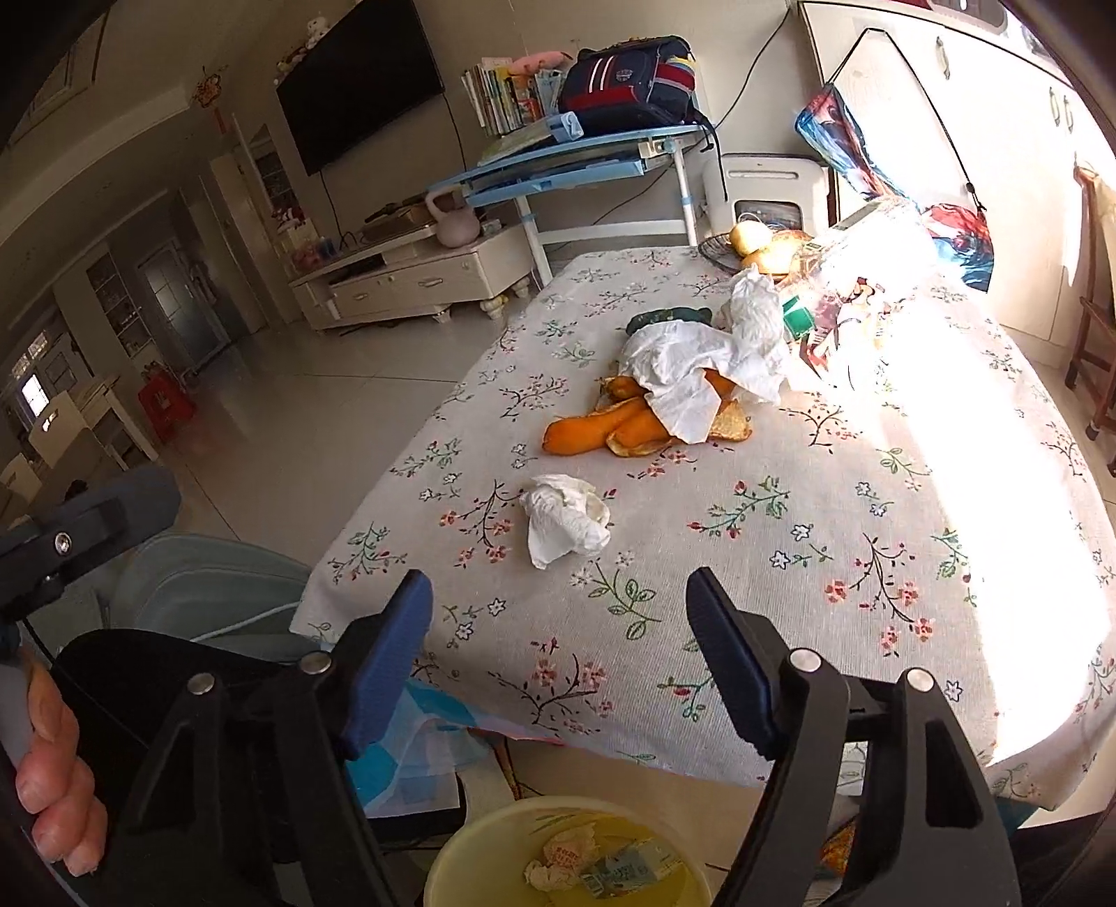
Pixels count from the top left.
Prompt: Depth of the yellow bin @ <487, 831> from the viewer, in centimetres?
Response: About 24.6 centimetres from the camera.

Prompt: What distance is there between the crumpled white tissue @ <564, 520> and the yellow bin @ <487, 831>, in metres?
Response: I get 0.278 metres.

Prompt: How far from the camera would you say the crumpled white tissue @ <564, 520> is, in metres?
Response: Roughly 0.186 metres from the viewpoint.

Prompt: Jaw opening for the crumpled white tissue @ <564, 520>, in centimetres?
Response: Looks like 3.8 centimetres.

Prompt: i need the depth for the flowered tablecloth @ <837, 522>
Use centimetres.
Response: 16.7 centimetres or so.

